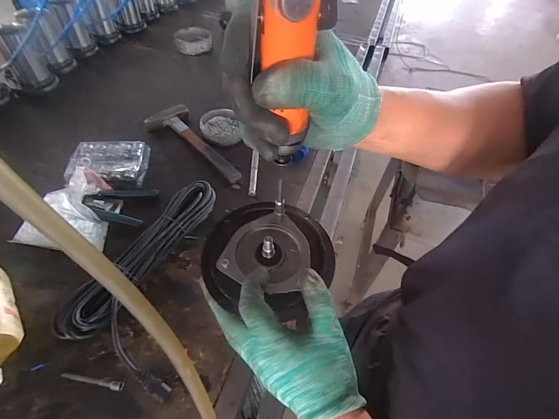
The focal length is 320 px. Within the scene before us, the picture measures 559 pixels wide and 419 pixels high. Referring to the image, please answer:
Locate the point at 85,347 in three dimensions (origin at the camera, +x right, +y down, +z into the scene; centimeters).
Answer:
(-32.0, 22.8, 52.4)

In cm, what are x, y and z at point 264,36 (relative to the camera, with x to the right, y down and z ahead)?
(-0.9, -10.8, 19.9)

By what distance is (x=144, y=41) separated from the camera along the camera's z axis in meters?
1.30

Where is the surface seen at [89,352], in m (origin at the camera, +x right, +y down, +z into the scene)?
(-0.312, 0.234, 0.520)

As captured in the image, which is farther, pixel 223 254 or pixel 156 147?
pixel 156 147

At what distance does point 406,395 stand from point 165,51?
1395mm

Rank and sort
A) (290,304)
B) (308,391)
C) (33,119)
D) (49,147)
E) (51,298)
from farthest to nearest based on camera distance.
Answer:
1. (33,119)
2. (49,147)
3. (51,298)
4. (290,304)
5. (308,391)

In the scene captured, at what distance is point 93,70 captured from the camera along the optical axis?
3.521 ft

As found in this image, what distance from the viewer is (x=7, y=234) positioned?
2.248ft

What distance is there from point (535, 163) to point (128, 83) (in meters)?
1.19

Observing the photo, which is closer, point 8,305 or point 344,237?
point 8,305

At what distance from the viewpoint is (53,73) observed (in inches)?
39.75

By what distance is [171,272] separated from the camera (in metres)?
0.62

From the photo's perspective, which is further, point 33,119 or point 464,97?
point 33,119

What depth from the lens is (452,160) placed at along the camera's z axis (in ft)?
1.05

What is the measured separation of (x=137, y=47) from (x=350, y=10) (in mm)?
1091

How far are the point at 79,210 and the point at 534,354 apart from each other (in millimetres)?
719

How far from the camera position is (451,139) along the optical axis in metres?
0.30

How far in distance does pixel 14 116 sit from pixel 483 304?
1210 millimetres

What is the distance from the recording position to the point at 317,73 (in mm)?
201

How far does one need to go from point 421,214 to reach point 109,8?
4.391 ft

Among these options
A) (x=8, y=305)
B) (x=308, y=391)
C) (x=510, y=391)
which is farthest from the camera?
(x=8, y=305)

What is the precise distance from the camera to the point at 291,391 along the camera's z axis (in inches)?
11.43
